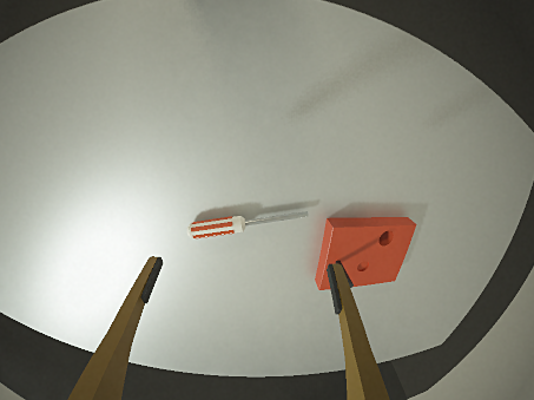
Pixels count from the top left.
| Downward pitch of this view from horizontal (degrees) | 67 |
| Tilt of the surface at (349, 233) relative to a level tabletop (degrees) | 2 |
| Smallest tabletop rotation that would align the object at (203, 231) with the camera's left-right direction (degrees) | 7 |
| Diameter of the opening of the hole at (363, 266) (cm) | 1.4 |
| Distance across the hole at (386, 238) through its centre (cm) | 1.7 |
